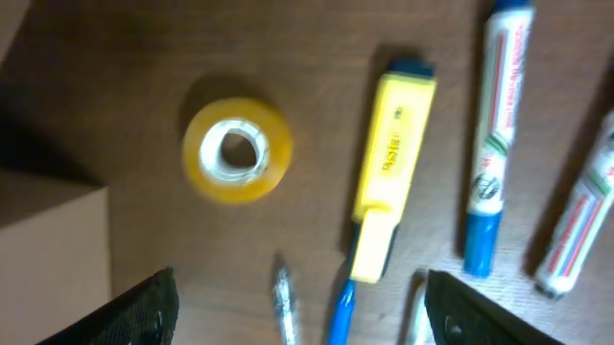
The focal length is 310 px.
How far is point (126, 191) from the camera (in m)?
0.197
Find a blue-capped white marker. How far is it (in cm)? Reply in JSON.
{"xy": [494, 134], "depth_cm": 14.7}
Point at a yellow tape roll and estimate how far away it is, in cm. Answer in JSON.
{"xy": [236, 151], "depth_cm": 18.0}
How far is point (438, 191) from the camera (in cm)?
17.2
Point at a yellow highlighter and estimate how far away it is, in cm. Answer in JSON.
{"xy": [389, 172], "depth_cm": 15.9}
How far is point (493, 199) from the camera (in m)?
0.155
